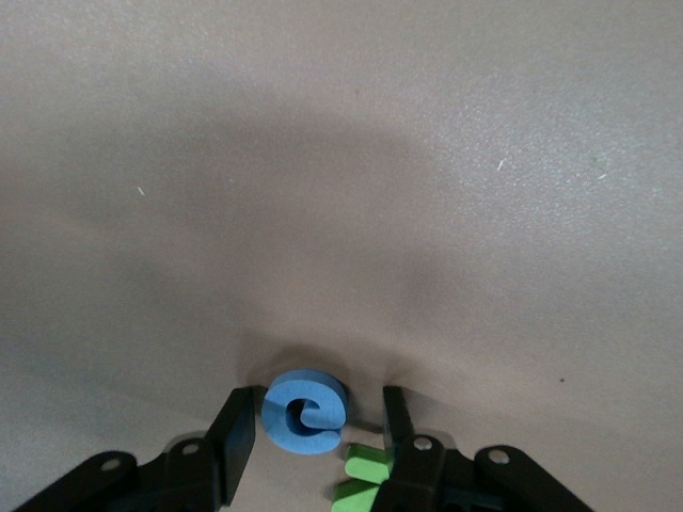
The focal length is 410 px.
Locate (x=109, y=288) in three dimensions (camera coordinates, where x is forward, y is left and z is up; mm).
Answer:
(150, 86, -11)

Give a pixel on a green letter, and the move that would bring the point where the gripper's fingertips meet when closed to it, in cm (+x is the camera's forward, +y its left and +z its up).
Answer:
(363, 474), offset (-1.0, -1.8, -2.1)

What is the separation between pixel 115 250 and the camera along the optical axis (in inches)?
5.77

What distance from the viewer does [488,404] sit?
0.153 meters

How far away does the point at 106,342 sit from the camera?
0.155 m

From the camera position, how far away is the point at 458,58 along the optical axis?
4.98 inches

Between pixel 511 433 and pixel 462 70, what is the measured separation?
131 millimetres

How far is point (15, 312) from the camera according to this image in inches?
6.08

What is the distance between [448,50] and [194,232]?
10.2 cm

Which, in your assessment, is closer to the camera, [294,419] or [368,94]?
[368,94]

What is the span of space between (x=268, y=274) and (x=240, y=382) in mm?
44

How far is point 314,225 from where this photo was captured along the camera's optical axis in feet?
0.462

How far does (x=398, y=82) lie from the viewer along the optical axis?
0.129m

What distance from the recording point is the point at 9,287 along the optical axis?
0.499 ft

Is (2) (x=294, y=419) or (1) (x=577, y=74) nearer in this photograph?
(1) (x=577, y=74)

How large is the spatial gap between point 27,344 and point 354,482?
13.8 cm

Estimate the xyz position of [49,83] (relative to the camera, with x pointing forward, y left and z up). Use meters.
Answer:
(0.135, 0.097, 0.057)

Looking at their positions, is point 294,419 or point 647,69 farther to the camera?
point 294,419
